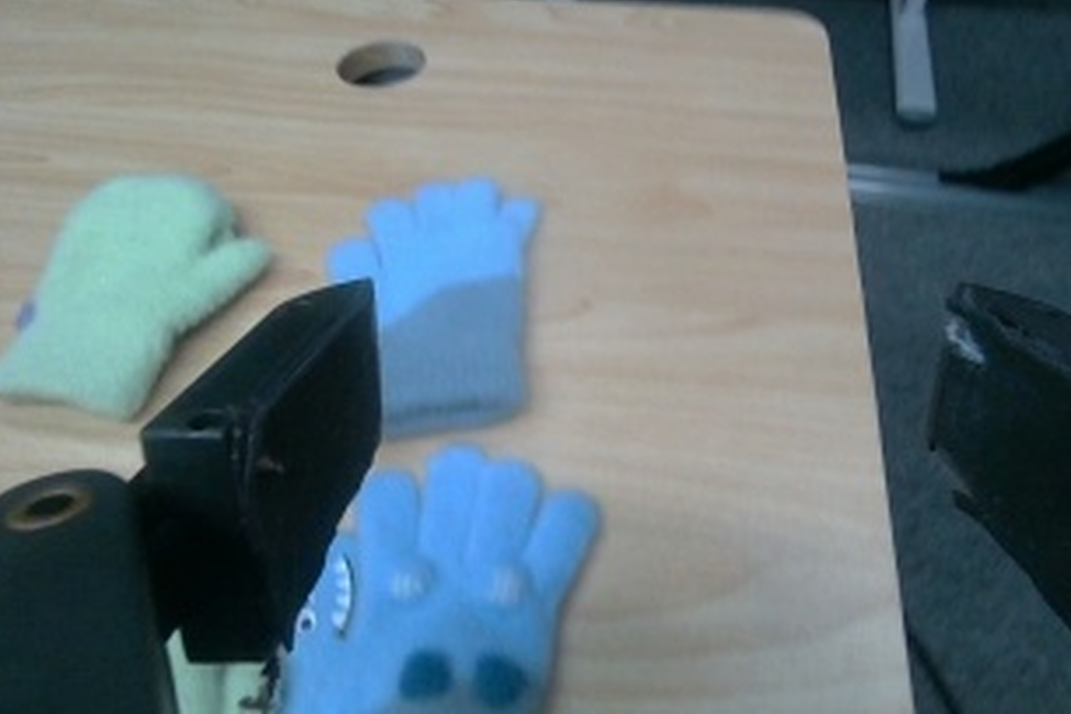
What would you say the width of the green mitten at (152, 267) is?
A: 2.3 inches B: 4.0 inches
B

